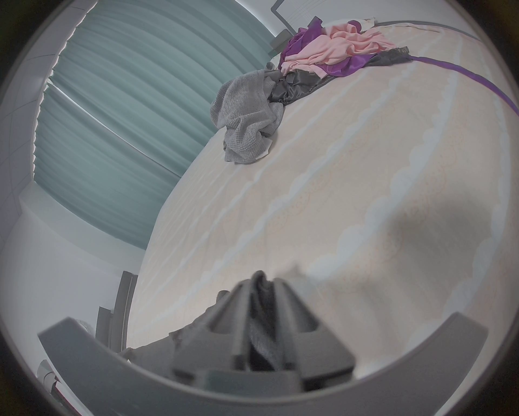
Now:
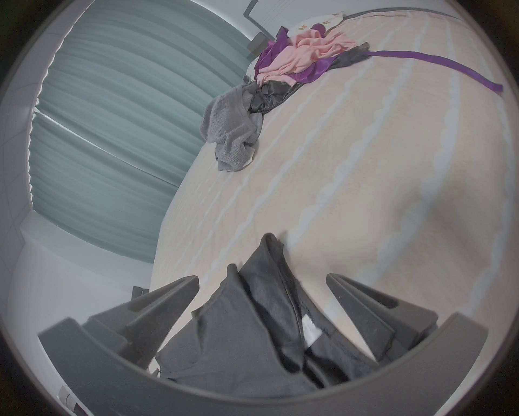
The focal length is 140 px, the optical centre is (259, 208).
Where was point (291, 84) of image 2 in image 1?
[321, 76]
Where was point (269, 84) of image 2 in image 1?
[296, 73]
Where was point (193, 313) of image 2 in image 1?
[171, 334]
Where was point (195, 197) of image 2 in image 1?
[195, 189]
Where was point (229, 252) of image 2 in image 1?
[226, 266]
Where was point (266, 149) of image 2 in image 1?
[288, 141]
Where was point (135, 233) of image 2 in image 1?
[132, 217]
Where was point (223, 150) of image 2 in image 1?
[235, 136]
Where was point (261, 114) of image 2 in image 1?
[282, 104]
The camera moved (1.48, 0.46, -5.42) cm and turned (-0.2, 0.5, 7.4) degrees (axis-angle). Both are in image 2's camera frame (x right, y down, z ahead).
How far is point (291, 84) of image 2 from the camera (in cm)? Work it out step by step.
In image 1: (321, 76)
Lens distortion: too large to triangulate
Depth ≈ 26.6 cm
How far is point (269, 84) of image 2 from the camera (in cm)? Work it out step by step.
In image 1: (296, 73)
Lens distortion: too large to triangulate
Depth ≈ 28.8 cm
